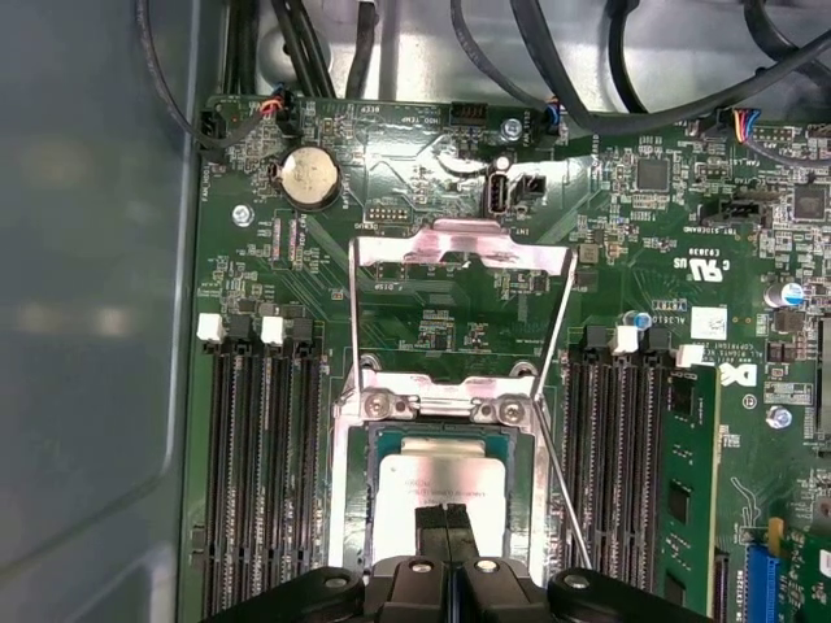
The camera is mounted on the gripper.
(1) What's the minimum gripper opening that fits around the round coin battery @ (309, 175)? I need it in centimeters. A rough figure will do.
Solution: 2 centimeters.
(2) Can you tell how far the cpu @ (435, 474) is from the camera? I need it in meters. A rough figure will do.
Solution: 0.17 meters.
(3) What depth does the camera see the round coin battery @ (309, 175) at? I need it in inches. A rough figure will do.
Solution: 7 inches.
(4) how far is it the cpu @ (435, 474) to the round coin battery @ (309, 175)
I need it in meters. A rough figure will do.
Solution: 0.11 meters.
